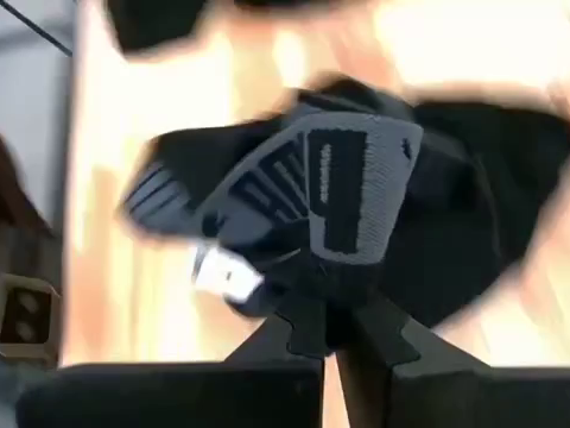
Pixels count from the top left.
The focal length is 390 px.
camera range to the surface at (386, 221) = 0.088 m
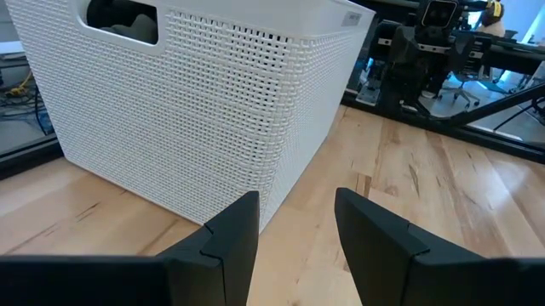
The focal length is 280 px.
camera range to the surface at (428, 220) = 0.336 m
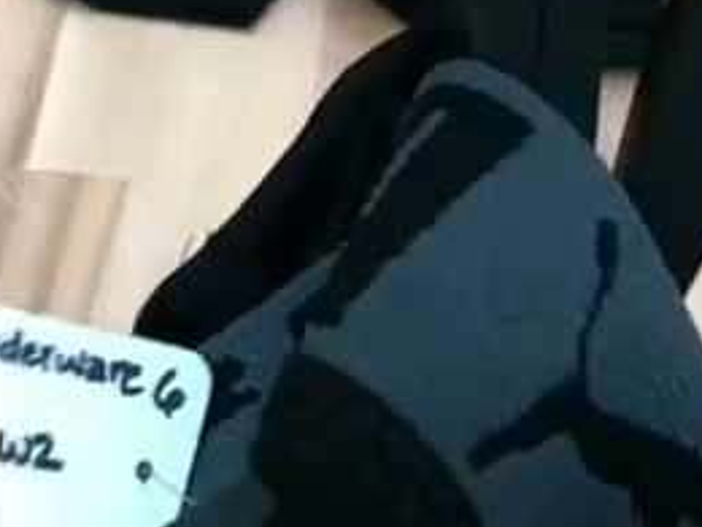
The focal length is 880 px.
camera range to the surface at (141, 366) = 0.142 m
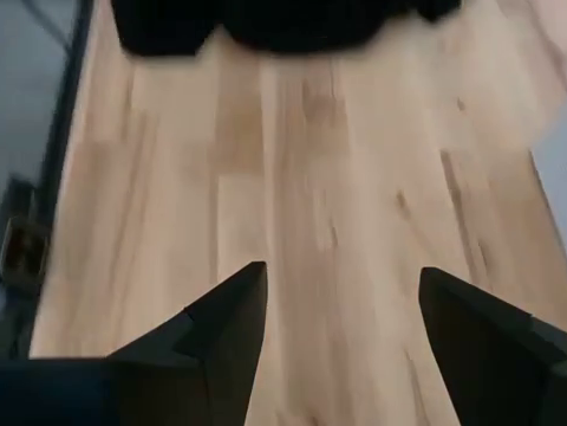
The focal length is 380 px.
camera range to the surface at (334, 65) = 0.428 m
